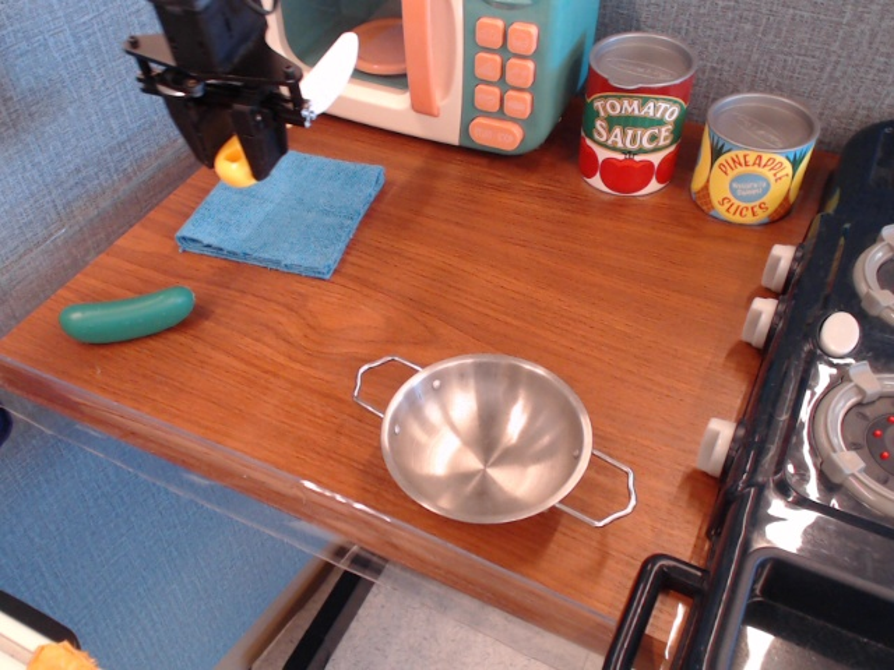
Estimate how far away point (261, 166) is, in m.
0.450
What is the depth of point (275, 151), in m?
0.461
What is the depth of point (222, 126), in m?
0.470
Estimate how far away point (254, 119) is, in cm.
42.1
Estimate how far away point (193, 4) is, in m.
0.381
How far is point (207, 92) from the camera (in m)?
0.434
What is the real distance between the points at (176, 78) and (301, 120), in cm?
7.1
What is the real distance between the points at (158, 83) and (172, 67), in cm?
2.7
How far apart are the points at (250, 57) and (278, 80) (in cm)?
2.6
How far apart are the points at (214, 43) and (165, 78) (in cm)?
5.3
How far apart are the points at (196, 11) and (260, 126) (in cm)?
6.2
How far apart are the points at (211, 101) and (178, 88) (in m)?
0.017
